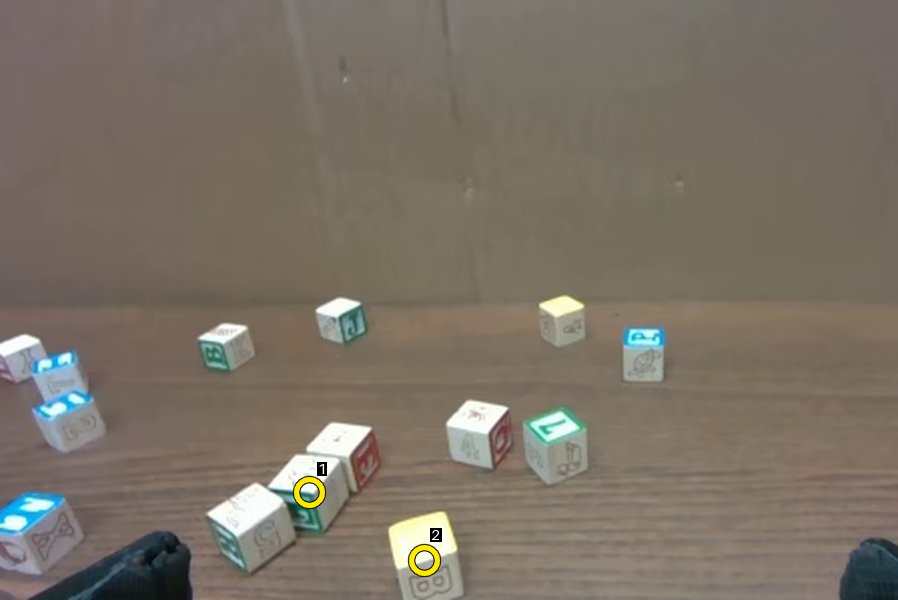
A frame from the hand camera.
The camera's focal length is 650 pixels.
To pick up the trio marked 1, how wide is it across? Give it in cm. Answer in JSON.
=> {"answer_cm": 4.2}
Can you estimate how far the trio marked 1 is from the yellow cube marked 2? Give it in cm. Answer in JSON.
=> {"answer_cm": 9.1}
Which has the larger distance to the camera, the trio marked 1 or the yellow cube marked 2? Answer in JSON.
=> {"answer": "trio"}
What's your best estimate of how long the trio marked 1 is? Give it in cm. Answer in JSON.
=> {"answer_cm": 10.4}
